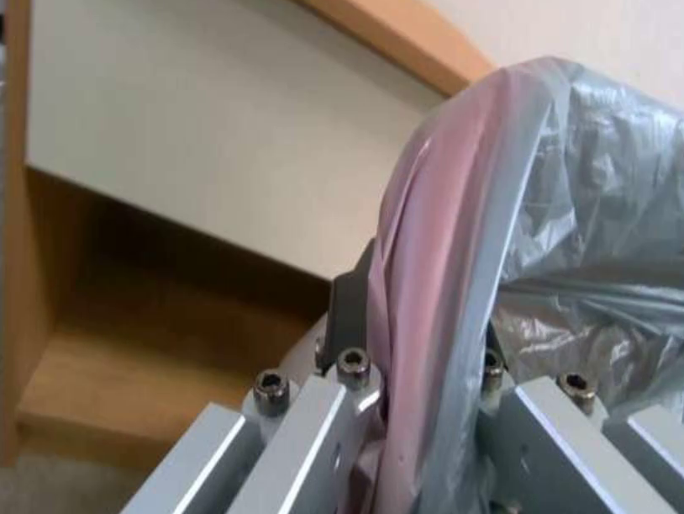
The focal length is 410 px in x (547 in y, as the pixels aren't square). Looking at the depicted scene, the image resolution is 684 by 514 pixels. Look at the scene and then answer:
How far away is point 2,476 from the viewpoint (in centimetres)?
41.7

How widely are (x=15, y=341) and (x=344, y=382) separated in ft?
1.223

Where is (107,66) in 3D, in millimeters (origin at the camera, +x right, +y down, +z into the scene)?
(-142, -87, 254)

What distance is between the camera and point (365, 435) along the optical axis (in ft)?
0.332

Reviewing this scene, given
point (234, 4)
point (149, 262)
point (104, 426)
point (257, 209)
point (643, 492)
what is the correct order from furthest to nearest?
1. point (149, 262)
2. point (104, 426)
3. point (257, 209)
4. point (234, 4)
5. point (643, 492)

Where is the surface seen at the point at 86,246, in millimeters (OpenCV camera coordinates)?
(-304, -10, 499)

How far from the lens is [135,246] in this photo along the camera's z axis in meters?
0.577

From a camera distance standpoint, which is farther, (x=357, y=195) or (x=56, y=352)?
(x=56, y=352)

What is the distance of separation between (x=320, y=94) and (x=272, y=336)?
0.369 m

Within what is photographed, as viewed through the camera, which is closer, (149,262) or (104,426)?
(104,426)

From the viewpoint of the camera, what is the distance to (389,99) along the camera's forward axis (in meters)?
0.283

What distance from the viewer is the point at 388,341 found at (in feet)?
0.346

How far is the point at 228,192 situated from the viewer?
0.305 m

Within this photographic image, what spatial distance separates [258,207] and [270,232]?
0.066ft

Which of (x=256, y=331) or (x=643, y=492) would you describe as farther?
(x=256, y=331)

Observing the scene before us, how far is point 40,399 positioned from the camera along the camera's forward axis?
40.3cm

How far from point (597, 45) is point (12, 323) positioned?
0.842 meters

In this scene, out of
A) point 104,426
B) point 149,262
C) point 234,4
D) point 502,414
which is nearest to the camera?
point 502,414

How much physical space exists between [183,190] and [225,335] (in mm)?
282

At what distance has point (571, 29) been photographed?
66.1cm

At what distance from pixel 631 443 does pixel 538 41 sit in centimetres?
71.2

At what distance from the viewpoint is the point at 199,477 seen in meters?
0.073

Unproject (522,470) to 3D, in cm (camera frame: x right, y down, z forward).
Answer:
(3.8, 3.4, 8.5)
